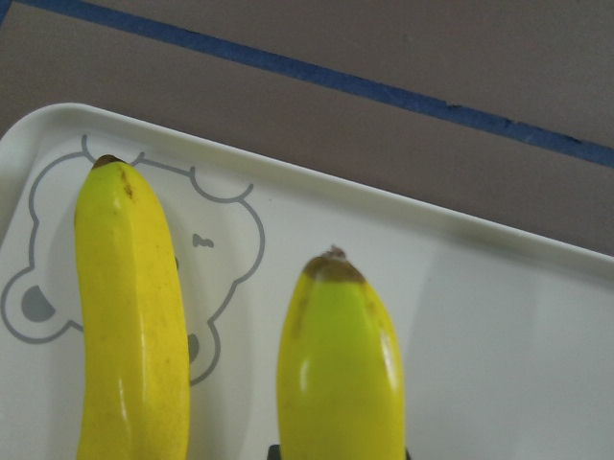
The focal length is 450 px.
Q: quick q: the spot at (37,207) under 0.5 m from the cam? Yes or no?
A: yes
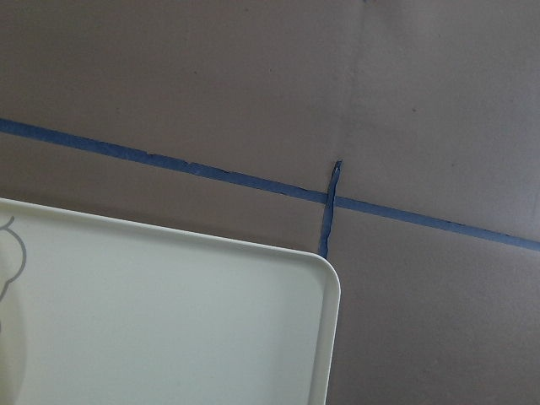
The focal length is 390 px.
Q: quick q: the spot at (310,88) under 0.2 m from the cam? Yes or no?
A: no
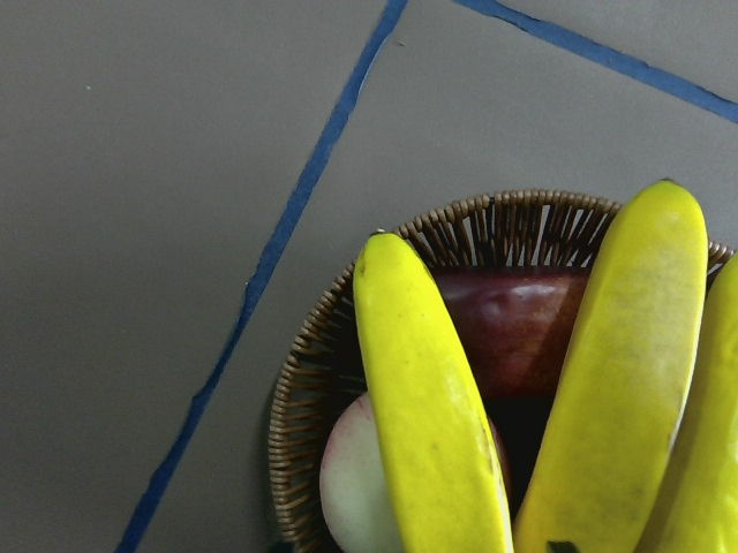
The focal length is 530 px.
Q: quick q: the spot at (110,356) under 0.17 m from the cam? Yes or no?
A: no
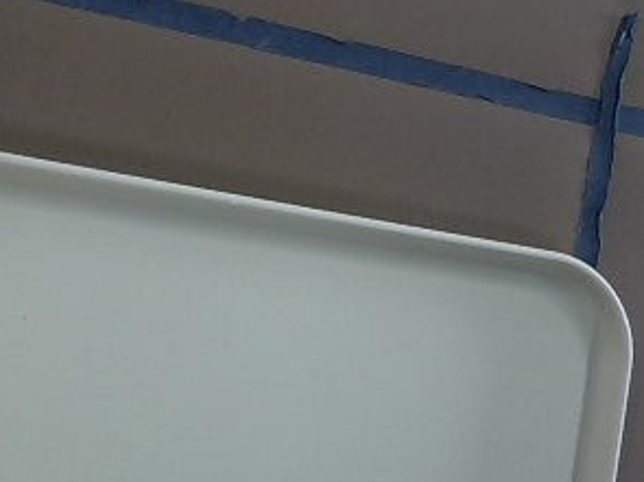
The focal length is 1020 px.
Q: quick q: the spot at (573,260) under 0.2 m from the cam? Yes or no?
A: no
